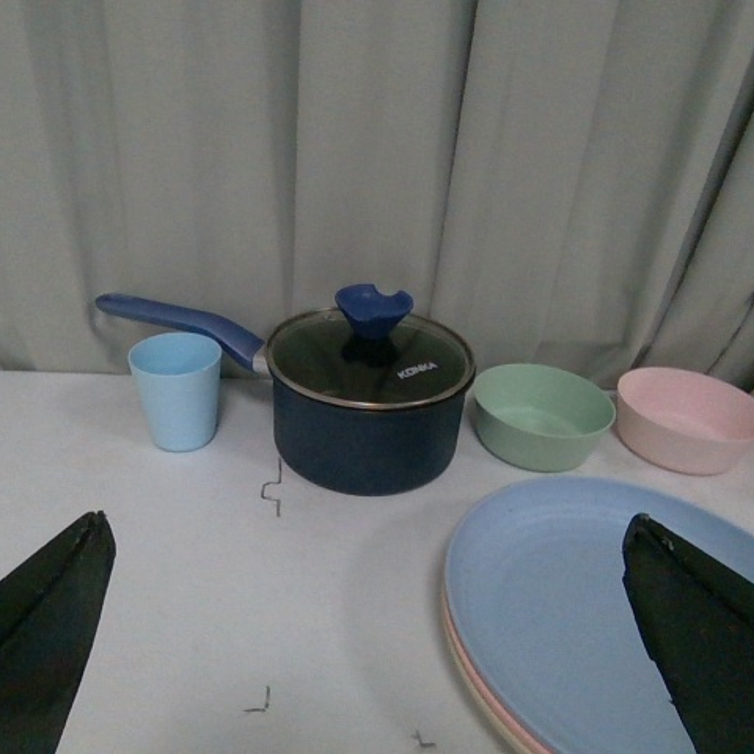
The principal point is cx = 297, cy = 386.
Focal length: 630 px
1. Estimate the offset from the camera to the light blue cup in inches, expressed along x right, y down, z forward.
(-3.4, 1.0, 20.4)
